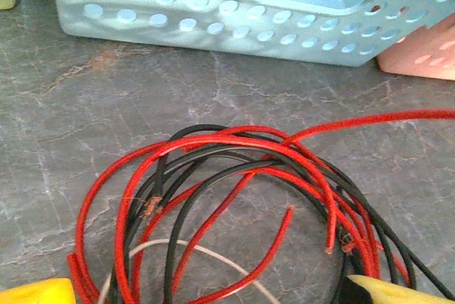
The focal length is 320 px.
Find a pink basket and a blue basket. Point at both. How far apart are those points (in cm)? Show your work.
Pink basket: at (429, 51), depth ≈ 19.8 cm
Blue basket: at (313, 22), depth ≈ 16.0 cm
Gap across the image ≈ 8.7 cm
Depth gap = 19.8 - 16.0 = 3.8 cm
Straight-line distance = √(gap across the image² + depth gap²) = √(8.7² + 3.8²) = 9.5 cm
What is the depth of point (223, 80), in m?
0.180
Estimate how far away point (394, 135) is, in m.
0.215
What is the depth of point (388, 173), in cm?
20.4
